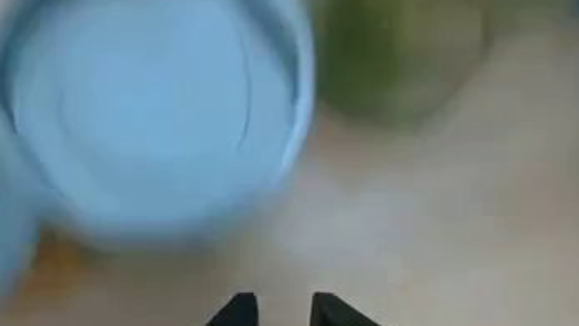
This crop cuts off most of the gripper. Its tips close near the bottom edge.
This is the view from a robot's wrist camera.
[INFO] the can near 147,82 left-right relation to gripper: left
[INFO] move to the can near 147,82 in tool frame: left by 29 mm, then up by 44 mm, then forward by 24 mm
